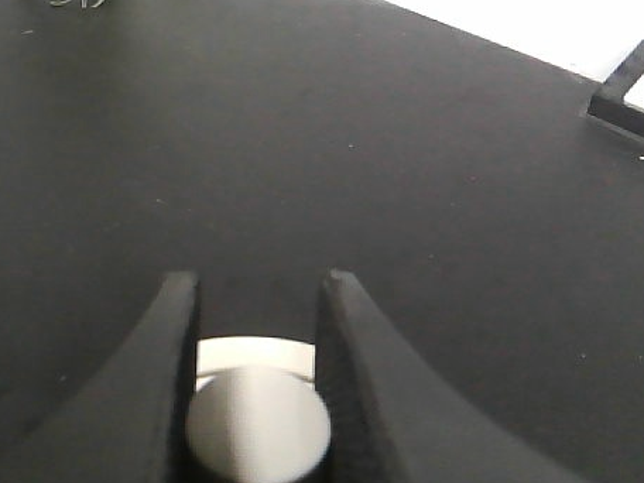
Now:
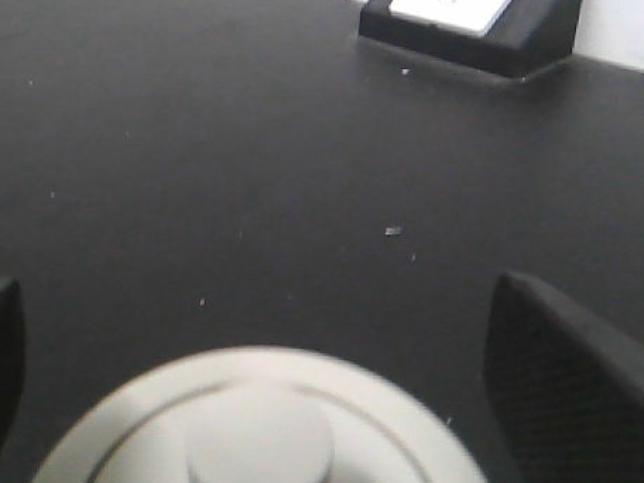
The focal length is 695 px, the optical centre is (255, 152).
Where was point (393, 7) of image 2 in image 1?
[627, 99]
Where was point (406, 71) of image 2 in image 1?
[643, 158]
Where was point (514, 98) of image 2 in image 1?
out of view
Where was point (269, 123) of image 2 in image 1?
[553, 205]
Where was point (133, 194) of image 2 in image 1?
[485, 266]
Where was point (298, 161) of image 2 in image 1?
[593, 246]
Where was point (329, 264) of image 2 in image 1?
out of view
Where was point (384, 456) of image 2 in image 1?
out of view
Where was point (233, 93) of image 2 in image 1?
[511, 172]
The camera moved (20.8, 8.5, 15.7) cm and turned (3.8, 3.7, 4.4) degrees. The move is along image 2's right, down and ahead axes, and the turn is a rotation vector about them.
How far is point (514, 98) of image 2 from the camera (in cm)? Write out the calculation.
In image 1: out of view, so can't triangulate
Depth by eye: about 47.4 cm
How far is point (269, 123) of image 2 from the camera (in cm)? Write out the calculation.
In image 1: (553, 205)
Lens distortion: small
Without the rotation = (553, 205) rotated by (-3.8, -3.7, -4.4) degrees = (508, 229)
Parallax in x = 508 - 269 = 239 px
Pixels from centre = 508 - 255 = 253 px
Depth = (focal length * move right - pixels from centre * move ahead) / parallax = (695 * 20.8 - 253 * 15.7) / 239 = (14456 - 3972.1) / 239 = 10483.9 / 239 = 43.9 cm
